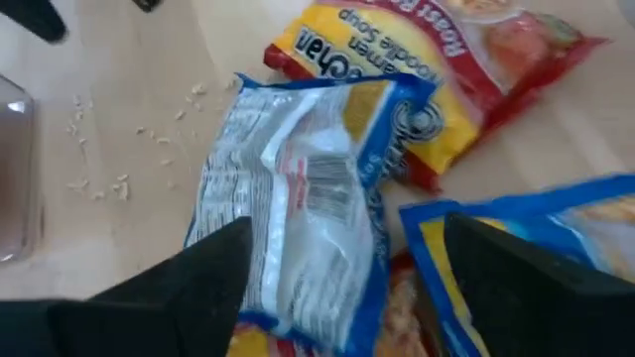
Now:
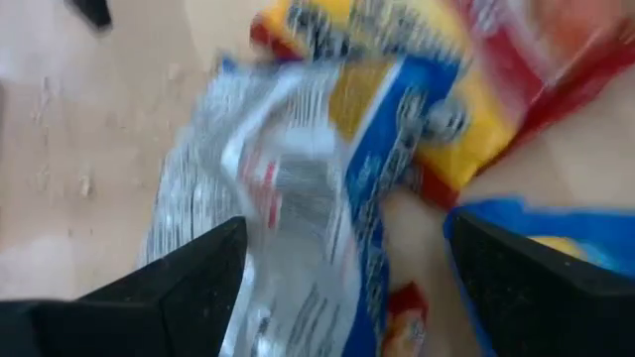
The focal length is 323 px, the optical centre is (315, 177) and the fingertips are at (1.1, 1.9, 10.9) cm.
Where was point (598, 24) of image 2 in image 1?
[533, 49]
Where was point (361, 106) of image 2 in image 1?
[366, 116]
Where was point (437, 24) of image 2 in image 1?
[417, 52]
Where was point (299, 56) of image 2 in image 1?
[308, 74]
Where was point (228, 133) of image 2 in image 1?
[263, 140]
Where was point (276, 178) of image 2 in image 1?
[306, 172]
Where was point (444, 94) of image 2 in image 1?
[425, 105]
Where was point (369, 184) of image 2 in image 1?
[375, 174]
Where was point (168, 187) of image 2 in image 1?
[211, 183]
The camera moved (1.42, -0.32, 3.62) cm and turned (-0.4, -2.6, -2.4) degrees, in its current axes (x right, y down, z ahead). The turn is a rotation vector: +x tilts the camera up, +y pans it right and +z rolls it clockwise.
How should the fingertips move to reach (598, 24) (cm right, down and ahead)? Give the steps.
In image 1: (533, 49)
Lens distortion: small
Corrected for the turn = (533, 49) rotated by (0.4, 2.6, 2.4) degrees = (561, 52)
Parallax in x = 561 - 598 = -37 px
Pixels from centre = 561 - 315 = 246 px
Depth = (focal length * move right - pixels from centre * move ahead) / parallax = (323 * 1.42 - 246 * 3.62) / (-37) = (458.66 - 890.52) / (-37) = -431.86 / (-37) = 11.7 cm
Right of the camera: about 10.4 cm
Down from the camera: about -5.6 cm
Offset = (right, down, depth) - fingertips = (10.4, -5.6, 11.7) - (1.1, 1.9, 10.9) = (9.3, -7.5, 0.8) cm
Between the fingers? no
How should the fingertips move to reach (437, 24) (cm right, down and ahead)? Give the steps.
In image 1: (417, 52)
Lens distortion: small
Corrected for the turn = (417, 52) rotated by (0.4, 2.6, 2.4) degrees = (439, 52)
Parallax in y = 52 - 24 = 28 px
Pixels from centre = 52 - 177 = -125 px
Depth = (focal length * move down - pixels from centre * move ahead) / parallax = (323 * (-0.32) - (-125) * 3.62) / 28 = (-103.36 - (-452.5)) / 28 = 349.14 / 28 = 12.5 cm
Right of the camera = (x - centre x) * depth / focal length = (437 - 315) * 12.5 / 323 = 4.7 cm
Down from the camera = (y - centre y) * depth / focal length = (24 - 177) * 12.5 / 323 = -5.9 cm
Offset = (right, down, depth) - fingertips = (4.7, -5.9, 12.5) - (1.1, 1.9, 10.9) = (3.6, -7.8, 1.6) cm
Between the fingers? no
